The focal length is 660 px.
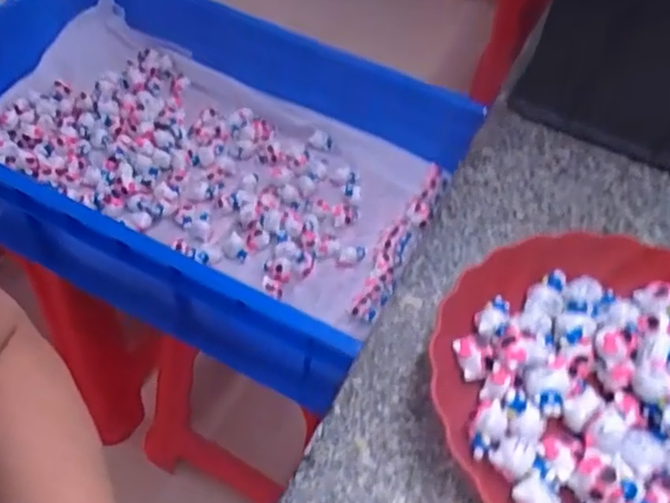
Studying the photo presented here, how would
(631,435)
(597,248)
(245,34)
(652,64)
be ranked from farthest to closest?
(245,34) > (652,64) > (597,248) > (631,435)

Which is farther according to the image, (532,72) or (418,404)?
(532,72)

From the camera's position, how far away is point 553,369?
40.4 centimetres

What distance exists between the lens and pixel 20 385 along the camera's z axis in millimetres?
325

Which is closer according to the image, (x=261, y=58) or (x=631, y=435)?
(x=631, y=435)

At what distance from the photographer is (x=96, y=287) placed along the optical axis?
2.393 ft

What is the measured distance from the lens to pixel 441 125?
32.97 inches

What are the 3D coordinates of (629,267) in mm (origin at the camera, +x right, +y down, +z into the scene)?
(203, 12, 464)

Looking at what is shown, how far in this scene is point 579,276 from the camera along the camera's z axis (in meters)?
0.47

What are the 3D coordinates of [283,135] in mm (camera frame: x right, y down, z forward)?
(-70, -154, 894)

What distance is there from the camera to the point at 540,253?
1.487 ft

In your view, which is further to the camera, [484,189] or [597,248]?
[484,189]

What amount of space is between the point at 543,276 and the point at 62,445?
32.2 centimetres

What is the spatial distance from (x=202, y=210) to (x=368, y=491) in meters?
0.51

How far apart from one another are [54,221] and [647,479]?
22.70 inches

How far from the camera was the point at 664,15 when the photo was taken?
1.678ft

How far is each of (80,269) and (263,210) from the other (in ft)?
0.72

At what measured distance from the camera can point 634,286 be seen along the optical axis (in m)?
0.47

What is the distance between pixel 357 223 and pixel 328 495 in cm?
46.4

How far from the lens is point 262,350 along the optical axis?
0.67m

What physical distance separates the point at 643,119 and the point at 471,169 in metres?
0.15

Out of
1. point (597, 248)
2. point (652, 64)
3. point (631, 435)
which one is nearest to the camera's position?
point (631, 435)

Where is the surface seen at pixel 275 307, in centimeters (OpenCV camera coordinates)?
(-5.3, 5.0, 57.7)
